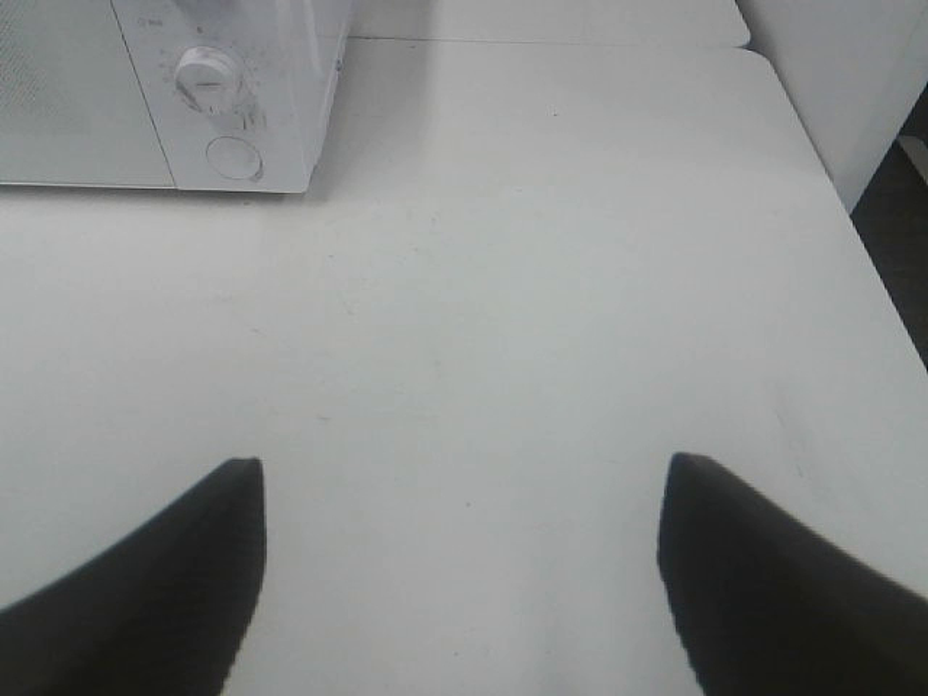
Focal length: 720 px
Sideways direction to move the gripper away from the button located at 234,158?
Right.
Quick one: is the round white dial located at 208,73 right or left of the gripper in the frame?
Left.
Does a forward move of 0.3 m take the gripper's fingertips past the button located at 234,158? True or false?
False.
